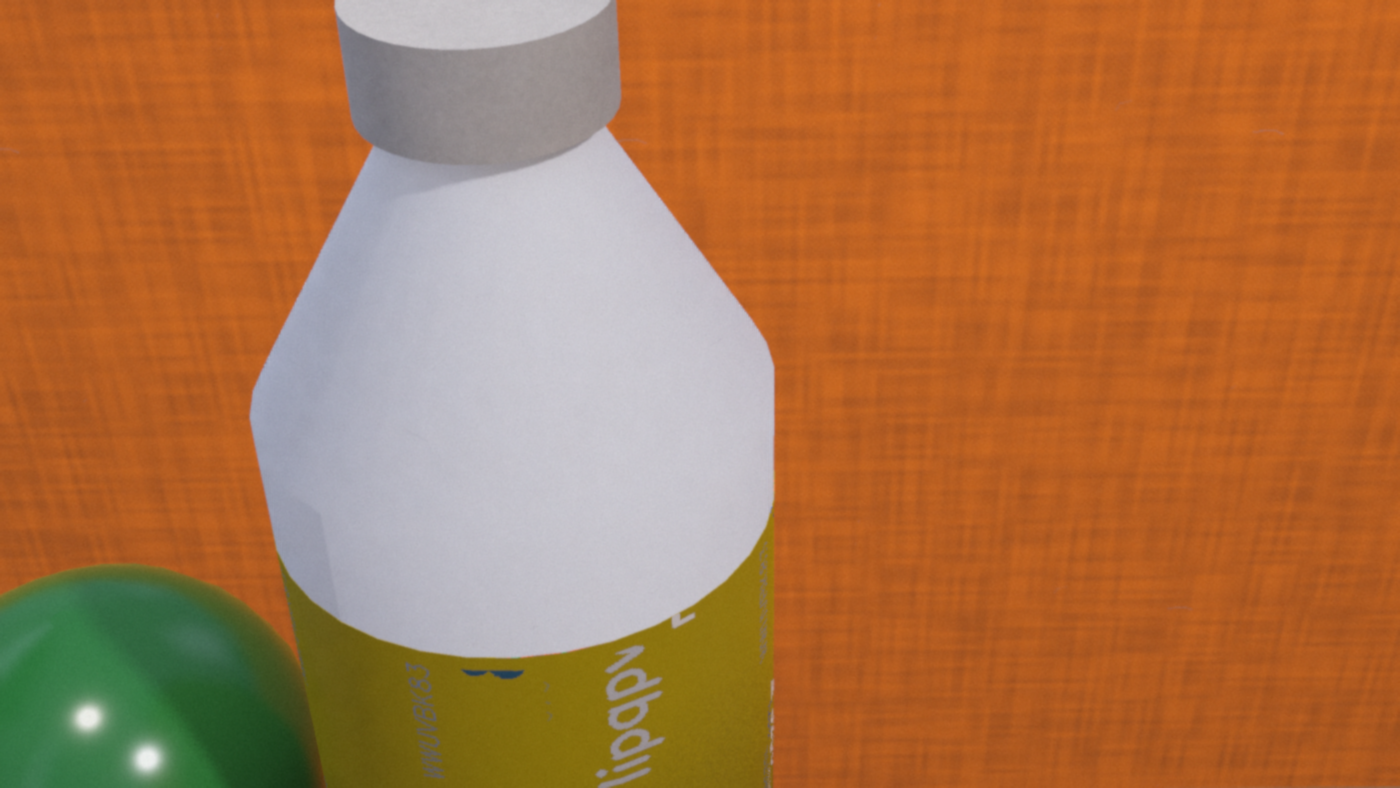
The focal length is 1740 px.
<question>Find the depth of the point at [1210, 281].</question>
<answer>About 22.6 in</answer>
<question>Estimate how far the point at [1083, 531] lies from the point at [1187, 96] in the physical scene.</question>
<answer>About 6.9 in</answer>
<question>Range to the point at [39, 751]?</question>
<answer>About 9.5 in</answer>
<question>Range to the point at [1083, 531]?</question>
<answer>About 25.1 in</answer>
